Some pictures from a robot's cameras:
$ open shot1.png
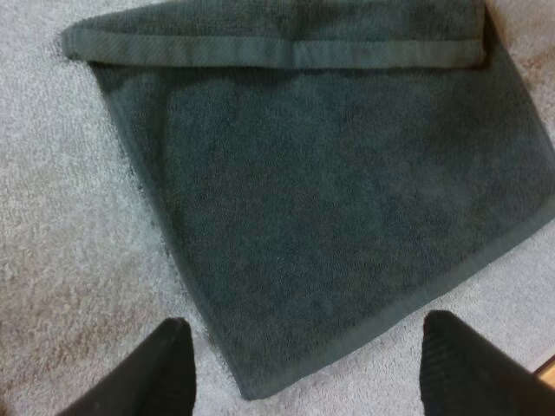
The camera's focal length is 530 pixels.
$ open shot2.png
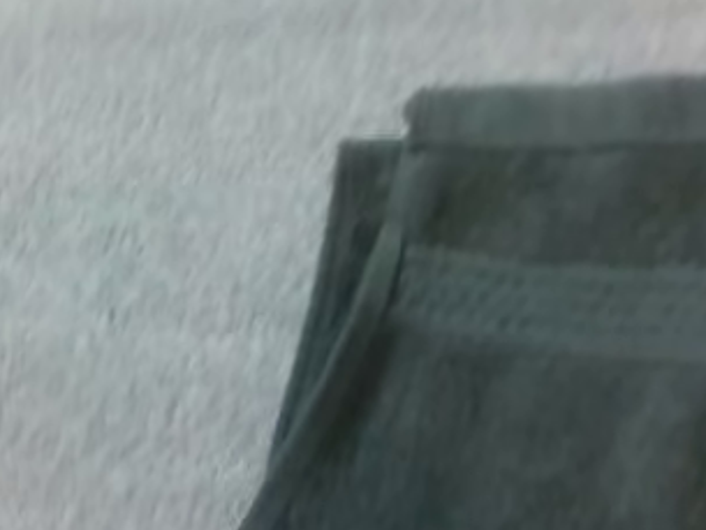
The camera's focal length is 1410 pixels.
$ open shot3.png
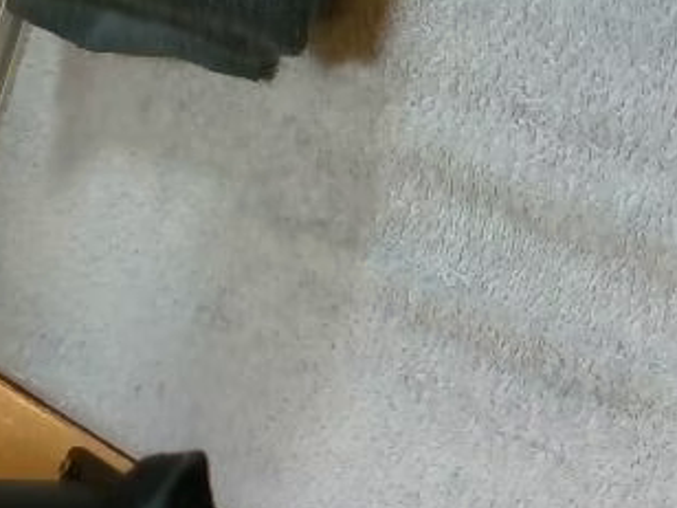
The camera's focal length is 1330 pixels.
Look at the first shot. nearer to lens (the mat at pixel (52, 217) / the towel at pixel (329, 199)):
the mat
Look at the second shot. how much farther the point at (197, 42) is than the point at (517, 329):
11.3 cm
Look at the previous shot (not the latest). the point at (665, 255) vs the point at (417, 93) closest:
the point at (665, 255)
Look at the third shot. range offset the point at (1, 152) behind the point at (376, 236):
18.1 cm
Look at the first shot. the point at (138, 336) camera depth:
30.9 cm
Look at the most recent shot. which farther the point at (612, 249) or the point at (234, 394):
the point at (234, 394)
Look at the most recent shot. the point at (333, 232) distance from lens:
51.5 cm
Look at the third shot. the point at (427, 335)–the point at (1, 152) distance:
29.5 cm
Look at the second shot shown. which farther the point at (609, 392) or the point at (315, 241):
the point at (315, 241)
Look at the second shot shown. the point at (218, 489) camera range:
42.1 cm
